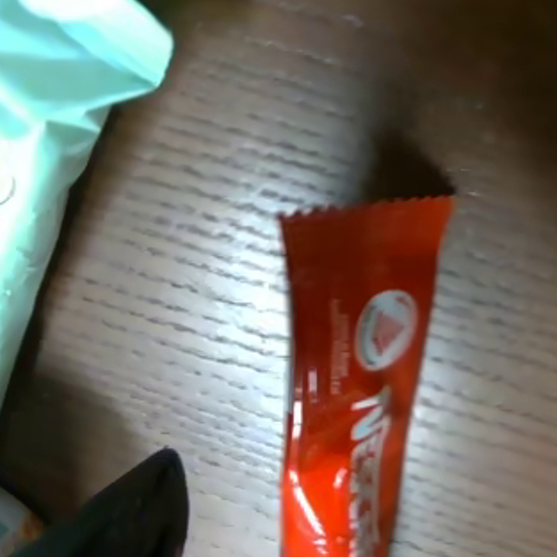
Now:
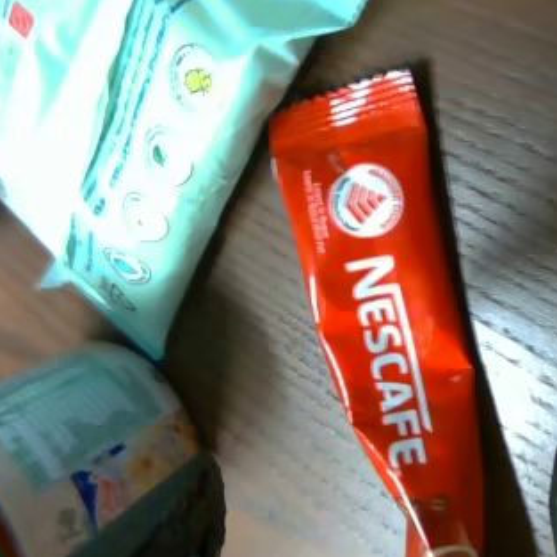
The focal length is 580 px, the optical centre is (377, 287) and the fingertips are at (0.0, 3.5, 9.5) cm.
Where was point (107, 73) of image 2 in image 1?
out of view
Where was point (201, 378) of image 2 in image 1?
[50, 475]
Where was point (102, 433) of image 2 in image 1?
out of view
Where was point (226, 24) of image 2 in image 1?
out of view
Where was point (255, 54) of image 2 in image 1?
[47, 130]
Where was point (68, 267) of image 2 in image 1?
out of view
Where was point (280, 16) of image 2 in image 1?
[70, 83]
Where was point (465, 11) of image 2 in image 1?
[279, 50]
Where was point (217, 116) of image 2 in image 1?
[12, 205]
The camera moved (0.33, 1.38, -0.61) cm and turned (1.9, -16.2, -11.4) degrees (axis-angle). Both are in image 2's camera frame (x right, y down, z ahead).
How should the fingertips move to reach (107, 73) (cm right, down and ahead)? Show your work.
Match in image 1: out of view, so can't triangulate
Depth by eye ≈ 11.1 cm
Right of the camera = (x − centre x) × depth / focal length = (107 − 377) × 11.1 / 580 = -5.2 cm
Down from the camera = (y − centre y) × depth / focal length = (73 − 287) × 11.1 / 580 = -4.1 cm
From the fingertips = (right, down, depth) − fingertips = (-5.2, -4.1, 11.1) − (0.0, 3.5, 9.5) = (-5.2, -7.6, 1.6) cm
Between the fingers? no
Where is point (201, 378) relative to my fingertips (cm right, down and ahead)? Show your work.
Match in image 1: (50, 475)
Lens distortion: small
Without the rotation = (50, 475) rotated by (-1.9, 16.2, 11.4) degrees = (210, 428)
Shift in y = 428 − 378 = 50 px
Pixels from centre = 428 − 287 = 141 px
Depth = (focal length × move down − pixels from centre × move ahead) / shift = (580 × 1.38 − 141 × (-0.61)) / 50 = (800.4 − (-86.01)) / 50 = 886.41 / 50 = 17.7 cm
Right of the camera = (x − centre x) × depth / focal length = (201 − 377) × 17.7 / 580 = -5.4 cm
Down from the camera = (y − centre y) × depth / focal length = (378 − 287) × 17.7 / 580 = 2.8 cm
From the fingertips = (right, down, depth) − fingertips = (-5.4, 2.8, 17.7) − (0.0, 3.5, 9.5) = (-5.4, -0.7, 8.2) cm
Between the fingers? no
